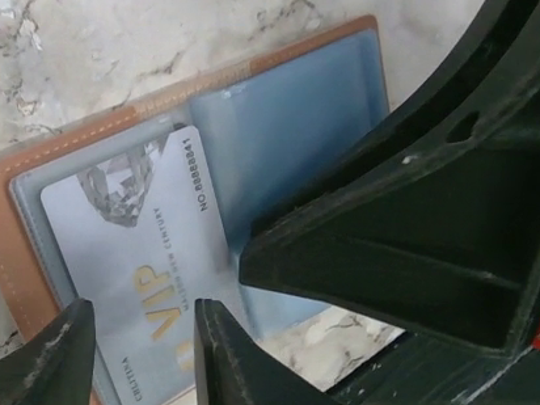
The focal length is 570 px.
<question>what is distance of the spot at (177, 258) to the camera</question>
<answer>The spot at (177, 258) sits about 18.3 cm away.</answer>
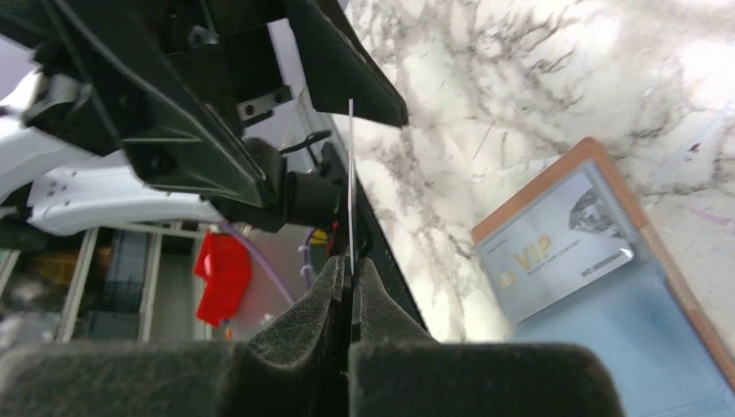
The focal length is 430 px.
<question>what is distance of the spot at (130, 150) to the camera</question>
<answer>The spot at (130, 150) sits about 18.7 cm away.</answer>
